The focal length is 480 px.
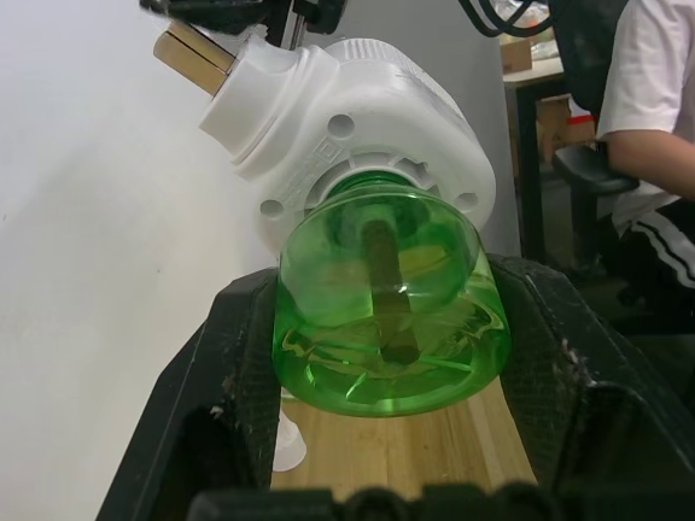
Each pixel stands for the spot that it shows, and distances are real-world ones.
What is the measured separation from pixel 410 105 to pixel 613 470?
75 millimetres

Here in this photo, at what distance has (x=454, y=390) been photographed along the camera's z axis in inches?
3.55

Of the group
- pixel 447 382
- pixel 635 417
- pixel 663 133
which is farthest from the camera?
pixel 663 133

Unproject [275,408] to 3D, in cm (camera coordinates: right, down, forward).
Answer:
(-1.3, 2.7, 8.7)

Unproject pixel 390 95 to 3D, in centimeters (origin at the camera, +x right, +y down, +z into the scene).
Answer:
(0.9, -3.5, 9.9)

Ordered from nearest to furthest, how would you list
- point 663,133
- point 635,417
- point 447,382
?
point 635,417
point 447,382
point 663,133

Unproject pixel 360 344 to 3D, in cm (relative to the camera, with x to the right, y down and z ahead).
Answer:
(0.2, 1.5, 8.3)

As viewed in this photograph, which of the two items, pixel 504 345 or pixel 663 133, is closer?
pixel 504 345

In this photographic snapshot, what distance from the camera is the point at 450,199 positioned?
4.36 inches

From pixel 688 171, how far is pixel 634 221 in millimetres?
138

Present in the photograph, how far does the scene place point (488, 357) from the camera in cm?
8.5

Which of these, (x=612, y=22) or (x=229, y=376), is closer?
(x=229, y=376)

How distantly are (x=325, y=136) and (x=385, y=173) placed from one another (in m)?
0.015

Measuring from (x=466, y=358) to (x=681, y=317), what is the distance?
1.057 metres

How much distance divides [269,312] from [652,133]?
93.3cm

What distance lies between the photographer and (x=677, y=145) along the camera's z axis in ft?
2.640

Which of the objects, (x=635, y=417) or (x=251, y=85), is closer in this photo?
(x=635, y=417)

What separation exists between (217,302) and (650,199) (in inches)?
40.01

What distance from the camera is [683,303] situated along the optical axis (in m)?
0.911

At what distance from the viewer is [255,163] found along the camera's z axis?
107 mm

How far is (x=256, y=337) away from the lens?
7.7cm

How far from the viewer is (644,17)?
31.59 inches

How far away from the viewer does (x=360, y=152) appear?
103 millimetres
